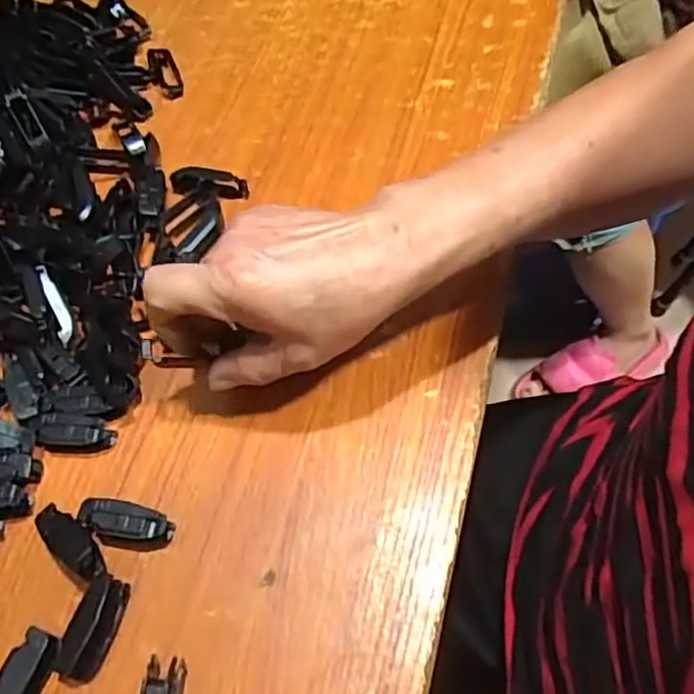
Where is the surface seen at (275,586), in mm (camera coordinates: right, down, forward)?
(-37, 120, 335)

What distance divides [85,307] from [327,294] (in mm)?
178

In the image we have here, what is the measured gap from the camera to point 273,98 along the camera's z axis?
51.5 cm

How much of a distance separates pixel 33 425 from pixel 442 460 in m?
0.23

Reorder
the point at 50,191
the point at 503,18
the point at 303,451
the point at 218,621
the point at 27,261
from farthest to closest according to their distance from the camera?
the point at 503,18 → the point at 50,191 → the point at 27,261 → the point at 303,451 → the point at 218,621

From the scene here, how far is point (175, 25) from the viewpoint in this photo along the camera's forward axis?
573mm

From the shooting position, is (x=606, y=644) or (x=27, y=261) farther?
(x=27, y=261)

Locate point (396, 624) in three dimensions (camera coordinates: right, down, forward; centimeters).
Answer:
(2.3, 13.2, 32.3)

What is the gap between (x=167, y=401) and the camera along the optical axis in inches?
15.46

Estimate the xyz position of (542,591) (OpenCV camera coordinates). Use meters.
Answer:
(0.113, 0.144, 0.406)

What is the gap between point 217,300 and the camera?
1.009ft

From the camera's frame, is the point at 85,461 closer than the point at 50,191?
Yes

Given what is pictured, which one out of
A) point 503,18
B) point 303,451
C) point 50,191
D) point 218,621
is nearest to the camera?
point 218,621

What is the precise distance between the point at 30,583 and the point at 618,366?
0.84m

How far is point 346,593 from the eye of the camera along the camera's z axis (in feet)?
1.09

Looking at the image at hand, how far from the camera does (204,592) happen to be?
1.094ft

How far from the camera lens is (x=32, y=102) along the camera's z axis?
0.47 meters

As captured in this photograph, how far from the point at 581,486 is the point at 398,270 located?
0.621ft

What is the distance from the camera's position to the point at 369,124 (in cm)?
49.0

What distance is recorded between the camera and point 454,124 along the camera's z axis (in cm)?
48.1

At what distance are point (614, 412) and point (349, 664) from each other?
245 mm

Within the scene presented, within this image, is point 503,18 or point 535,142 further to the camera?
point 503,18

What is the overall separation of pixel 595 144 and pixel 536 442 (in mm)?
216
